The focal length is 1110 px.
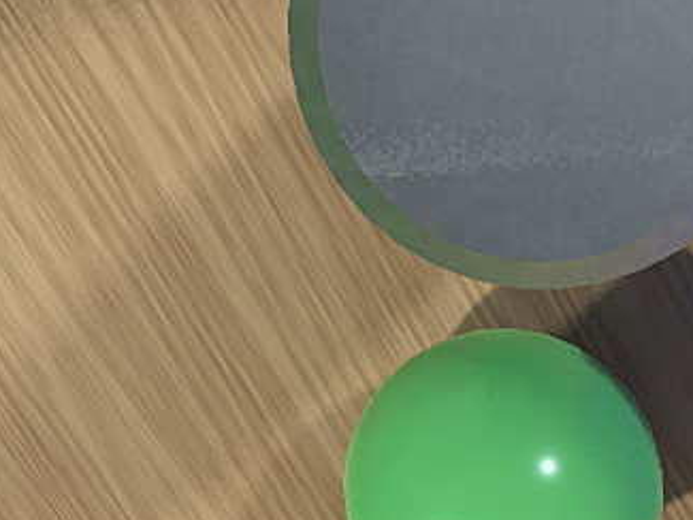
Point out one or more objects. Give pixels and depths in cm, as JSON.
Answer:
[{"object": "can", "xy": [549, 41], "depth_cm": 11.0}, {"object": "ball", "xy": [504, 489], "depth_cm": 19.7}]

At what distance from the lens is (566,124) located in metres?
0.11

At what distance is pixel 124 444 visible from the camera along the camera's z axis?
0.926ft

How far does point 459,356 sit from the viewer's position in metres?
0.22

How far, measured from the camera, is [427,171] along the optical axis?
115mm

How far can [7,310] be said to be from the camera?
279mm

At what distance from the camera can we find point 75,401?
0.925 feet
